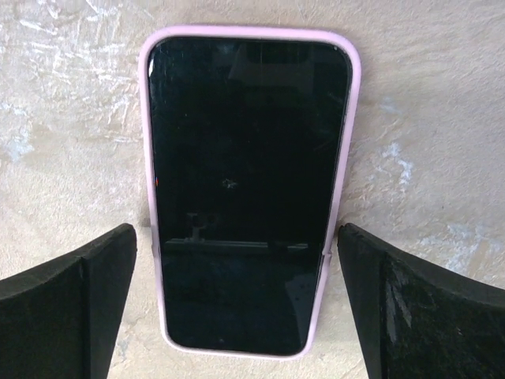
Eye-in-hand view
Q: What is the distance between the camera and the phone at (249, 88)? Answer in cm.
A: Close to 11.8 cm.
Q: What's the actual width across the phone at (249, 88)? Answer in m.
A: About 0.078 m, judging by the image.
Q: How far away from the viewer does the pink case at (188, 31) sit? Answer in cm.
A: Roughly 11.1 cm.
